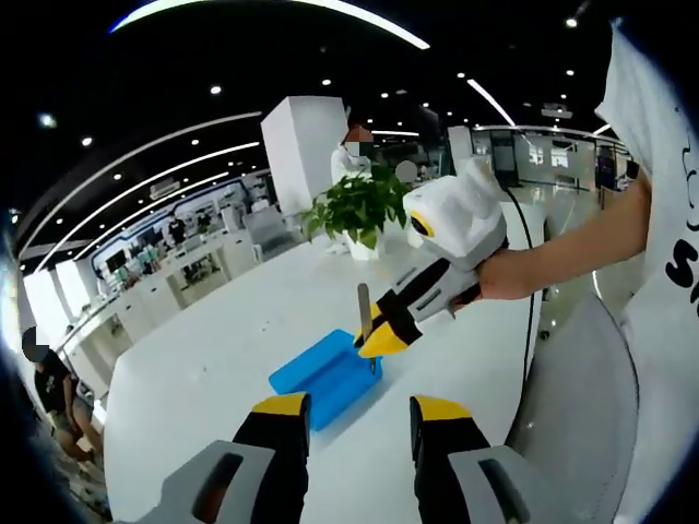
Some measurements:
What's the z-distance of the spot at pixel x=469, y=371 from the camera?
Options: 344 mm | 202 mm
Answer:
344 mm
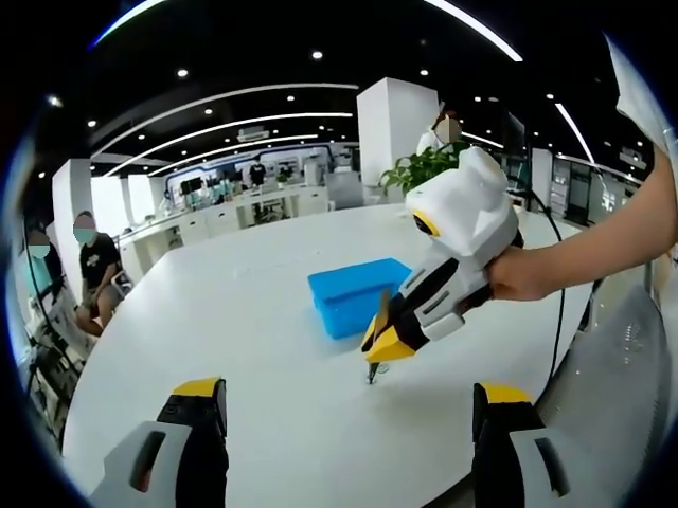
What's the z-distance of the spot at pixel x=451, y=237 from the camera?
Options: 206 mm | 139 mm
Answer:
139 mm
